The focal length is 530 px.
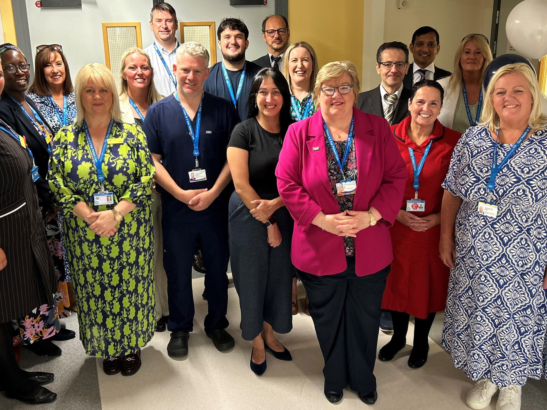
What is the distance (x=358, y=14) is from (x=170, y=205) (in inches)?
139

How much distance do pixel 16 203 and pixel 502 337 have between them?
2.62 meters

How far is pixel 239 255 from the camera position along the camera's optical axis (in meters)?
3.02

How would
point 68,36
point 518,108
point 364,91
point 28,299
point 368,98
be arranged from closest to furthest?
1. point 518,108
2. point 28,299
3. point 368,98
4. point 364,91
5. point 68,36

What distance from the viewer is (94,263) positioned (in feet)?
9.71

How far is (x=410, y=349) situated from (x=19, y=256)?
240 cm

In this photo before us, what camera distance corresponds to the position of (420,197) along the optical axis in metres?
2.99

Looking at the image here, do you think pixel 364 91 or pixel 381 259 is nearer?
pixel 381 259

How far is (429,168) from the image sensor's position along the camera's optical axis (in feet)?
9.64

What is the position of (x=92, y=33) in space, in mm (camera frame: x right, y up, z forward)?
(-1735, 1654, 5144)

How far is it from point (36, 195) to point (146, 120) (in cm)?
75

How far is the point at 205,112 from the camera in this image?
3218 millimetres

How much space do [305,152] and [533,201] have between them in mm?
1119

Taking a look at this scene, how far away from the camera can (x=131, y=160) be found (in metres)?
2.90

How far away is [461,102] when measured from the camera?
355 centimetres

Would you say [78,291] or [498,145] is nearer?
[498,145]

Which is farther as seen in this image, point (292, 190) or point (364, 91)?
point (364, 91)

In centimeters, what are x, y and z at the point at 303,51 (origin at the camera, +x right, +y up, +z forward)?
(20, 104, 355)

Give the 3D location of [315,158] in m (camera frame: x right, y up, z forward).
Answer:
(0.21, 0.23, 2.56)

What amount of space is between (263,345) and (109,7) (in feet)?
12.1

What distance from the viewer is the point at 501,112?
2522mm

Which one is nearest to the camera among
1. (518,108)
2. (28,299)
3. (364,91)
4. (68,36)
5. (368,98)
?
(518,108)

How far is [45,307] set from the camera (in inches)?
131
